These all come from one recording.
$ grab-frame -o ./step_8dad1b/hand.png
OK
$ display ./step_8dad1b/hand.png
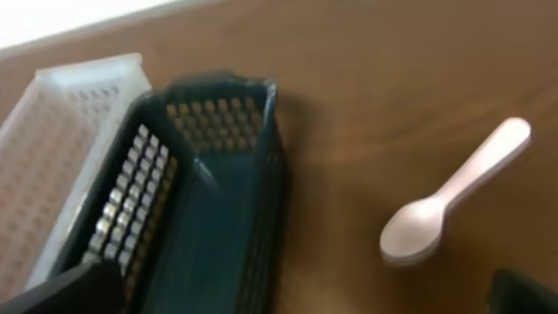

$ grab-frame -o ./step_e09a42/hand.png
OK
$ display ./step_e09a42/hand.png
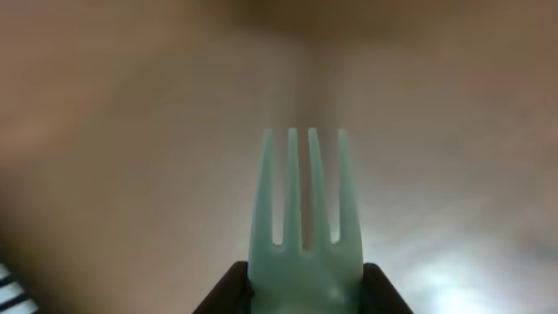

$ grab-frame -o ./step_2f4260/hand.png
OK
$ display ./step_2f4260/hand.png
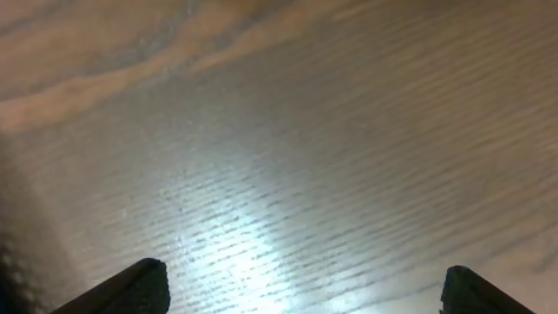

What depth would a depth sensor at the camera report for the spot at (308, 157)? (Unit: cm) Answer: 21 cm
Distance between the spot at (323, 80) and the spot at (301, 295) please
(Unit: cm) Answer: 13 cm
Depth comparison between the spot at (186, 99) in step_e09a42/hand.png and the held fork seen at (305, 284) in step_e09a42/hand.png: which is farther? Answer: The spot at (186, 99) in step_e09a42/hand.png
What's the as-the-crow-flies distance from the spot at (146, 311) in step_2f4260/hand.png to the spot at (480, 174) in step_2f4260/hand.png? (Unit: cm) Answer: 19 cm
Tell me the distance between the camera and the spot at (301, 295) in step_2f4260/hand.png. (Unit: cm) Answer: 23 cm
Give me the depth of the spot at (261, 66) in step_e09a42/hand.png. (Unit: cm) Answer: 18 cm
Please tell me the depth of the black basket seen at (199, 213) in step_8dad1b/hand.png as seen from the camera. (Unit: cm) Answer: 34 cm
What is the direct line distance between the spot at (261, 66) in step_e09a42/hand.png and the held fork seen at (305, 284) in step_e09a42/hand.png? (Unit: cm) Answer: 12 cm
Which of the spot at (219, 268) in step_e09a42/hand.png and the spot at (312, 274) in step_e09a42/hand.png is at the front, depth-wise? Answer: The spot at (312, 274) in step_e09a42/hand.png
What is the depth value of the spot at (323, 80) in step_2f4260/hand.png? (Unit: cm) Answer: 19 cm
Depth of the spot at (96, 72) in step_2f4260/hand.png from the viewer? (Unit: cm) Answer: 20 cm
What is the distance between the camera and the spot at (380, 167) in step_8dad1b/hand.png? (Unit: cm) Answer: 32 cm
